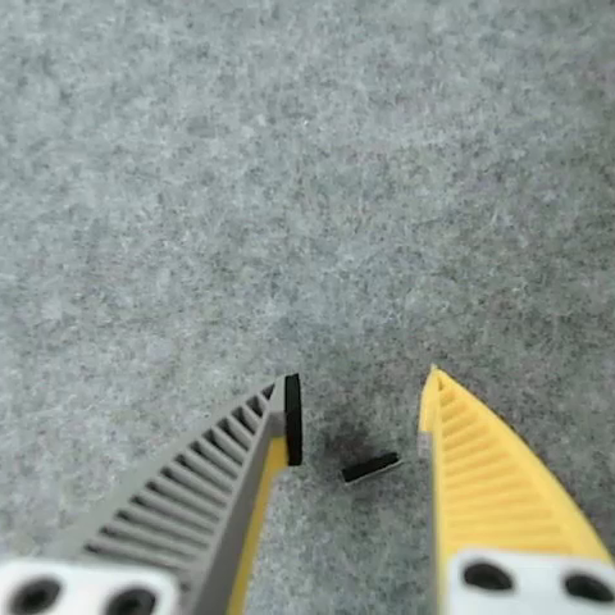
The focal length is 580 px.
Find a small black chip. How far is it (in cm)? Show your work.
Position in the image: (370, 469)
Endpoints: (344, 476), (399, 457)
Span in the image = sqrt((399 - 344)^2 + (476 - 457)^2) = 58 px
True span: about 1.3 cm
Distance = focal length * true span / span in the image = 580 * 1.3 / 58 = 13.0 cm
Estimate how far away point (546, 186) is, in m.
0.135
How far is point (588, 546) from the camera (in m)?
0.080
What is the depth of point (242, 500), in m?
0.093
